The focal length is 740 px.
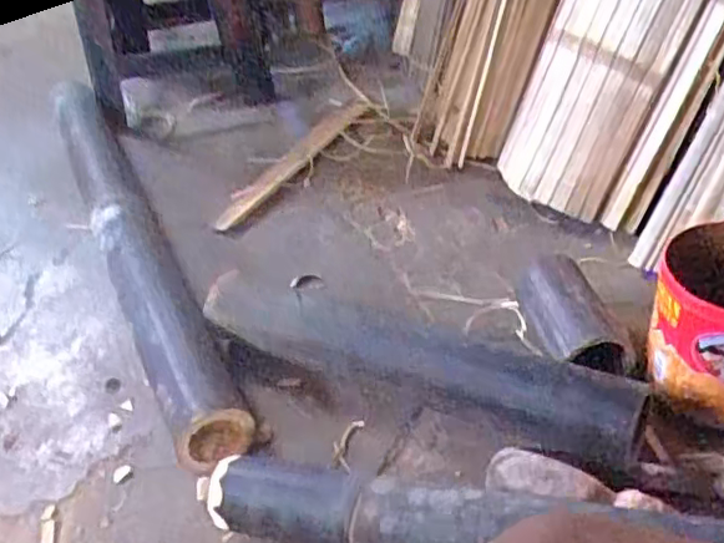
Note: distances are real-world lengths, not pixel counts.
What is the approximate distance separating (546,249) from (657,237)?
0.510ft

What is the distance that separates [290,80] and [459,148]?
841 millimetres

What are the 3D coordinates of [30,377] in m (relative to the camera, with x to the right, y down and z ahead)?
(-0.399, 0.129, 0.909)

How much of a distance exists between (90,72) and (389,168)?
617 millimetres

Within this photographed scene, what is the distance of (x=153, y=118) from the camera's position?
1.480 meters

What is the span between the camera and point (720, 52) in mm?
861

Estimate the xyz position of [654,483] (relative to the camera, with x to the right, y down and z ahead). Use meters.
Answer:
(0.281, 0.204, 0.697)

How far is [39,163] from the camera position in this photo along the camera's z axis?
1.372 m

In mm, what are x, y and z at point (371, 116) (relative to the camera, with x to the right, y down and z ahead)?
(19, -286, 1362)

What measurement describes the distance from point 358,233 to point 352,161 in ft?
0.750

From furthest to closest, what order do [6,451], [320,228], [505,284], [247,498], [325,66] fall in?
[325,66] > [320,228] > [505,284] > [6,451] > [247,498]

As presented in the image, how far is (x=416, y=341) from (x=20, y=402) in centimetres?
47.1

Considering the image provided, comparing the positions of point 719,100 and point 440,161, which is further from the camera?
point 440,161

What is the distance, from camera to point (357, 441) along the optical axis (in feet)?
2.571

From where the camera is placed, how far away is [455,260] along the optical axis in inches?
41.46

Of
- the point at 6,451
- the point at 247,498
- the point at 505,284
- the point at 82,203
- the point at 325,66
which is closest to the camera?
the point at 247,498

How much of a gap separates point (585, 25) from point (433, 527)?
0.643 metres

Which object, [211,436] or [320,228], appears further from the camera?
[320,228]

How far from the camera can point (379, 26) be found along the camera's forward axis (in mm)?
1509

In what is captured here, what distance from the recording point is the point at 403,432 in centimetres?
75.8

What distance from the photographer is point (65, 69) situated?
1.440 meters

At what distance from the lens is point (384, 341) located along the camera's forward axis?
2.660 feet

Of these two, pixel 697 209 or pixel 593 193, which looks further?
pixel 593 193
